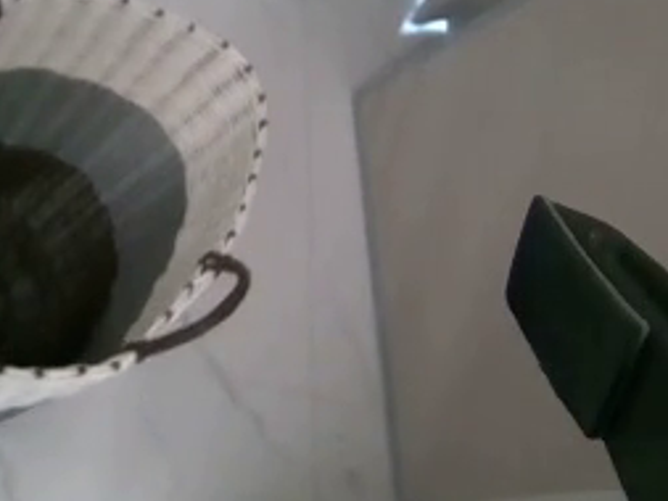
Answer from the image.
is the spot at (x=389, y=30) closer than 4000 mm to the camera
yes
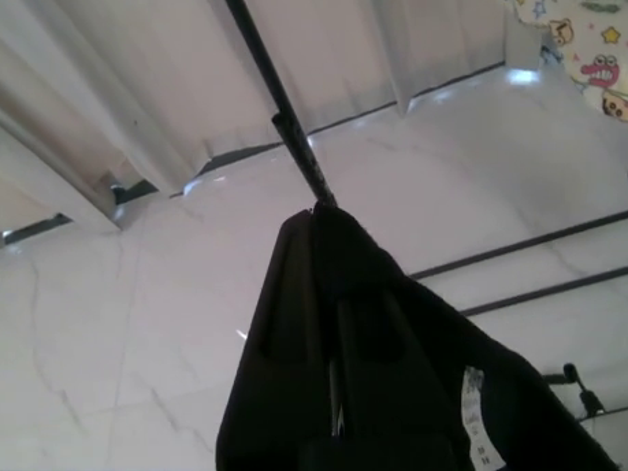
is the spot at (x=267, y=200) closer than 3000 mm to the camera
yes
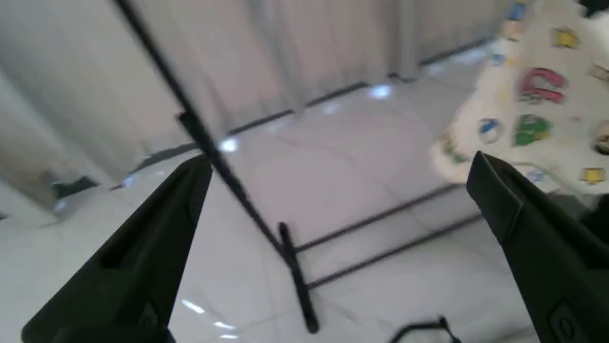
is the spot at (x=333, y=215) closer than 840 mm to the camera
no
